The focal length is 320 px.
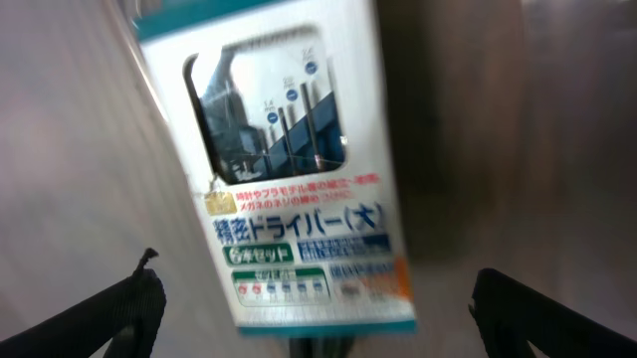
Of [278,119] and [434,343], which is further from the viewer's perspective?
[434,343]

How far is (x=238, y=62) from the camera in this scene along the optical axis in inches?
3.95

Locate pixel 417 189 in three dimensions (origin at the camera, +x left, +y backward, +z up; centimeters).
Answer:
(-4.7, -14.9, -0.5)

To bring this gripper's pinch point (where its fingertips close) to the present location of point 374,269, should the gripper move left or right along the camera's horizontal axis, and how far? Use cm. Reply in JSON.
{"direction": "right", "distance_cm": 2.1}

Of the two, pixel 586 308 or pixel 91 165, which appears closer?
pixel 586 308

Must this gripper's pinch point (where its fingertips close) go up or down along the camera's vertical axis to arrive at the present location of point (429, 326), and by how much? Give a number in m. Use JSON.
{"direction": "down", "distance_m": 0.046}

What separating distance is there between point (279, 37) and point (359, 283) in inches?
3.47

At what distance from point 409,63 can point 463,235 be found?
3.29 inches

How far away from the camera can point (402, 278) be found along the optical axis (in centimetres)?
11.5

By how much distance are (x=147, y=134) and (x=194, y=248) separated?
0.068 meters

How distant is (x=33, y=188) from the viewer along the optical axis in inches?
7.51

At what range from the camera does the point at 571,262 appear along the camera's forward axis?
0.148 meters

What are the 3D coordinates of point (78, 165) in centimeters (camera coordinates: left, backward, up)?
(13.3, -17.9, 0.7)

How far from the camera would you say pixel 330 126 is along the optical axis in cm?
10.2

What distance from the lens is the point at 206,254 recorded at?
0.185 metres

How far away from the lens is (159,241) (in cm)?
18.8

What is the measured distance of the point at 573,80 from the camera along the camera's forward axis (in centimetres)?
12.3

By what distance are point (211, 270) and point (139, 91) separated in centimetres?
10.5

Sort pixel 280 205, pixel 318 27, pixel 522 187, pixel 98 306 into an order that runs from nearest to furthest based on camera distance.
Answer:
1. pixel 98 306
2. pixel 318 27
3. pixel 280 205
4. pixel 522 187

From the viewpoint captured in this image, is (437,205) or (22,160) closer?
(437,205)

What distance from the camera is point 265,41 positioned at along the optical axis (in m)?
0.097

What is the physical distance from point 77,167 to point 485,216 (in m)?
0.215

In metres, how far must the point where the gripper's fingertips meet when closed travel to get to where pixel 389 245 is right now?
0.033

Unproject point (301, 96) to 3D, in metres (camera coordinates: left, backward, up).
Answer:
(0.005, -0.101, 0.025)

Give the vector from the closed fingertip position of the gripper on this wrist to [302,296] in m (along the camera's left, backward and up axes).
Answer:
(0.005, -0.030, -0.011)

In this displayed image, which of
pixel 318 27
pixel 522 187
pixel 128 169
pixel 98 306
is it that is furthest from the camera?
pixel 128 169

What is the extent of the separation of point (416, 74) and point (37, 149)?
0.205 m
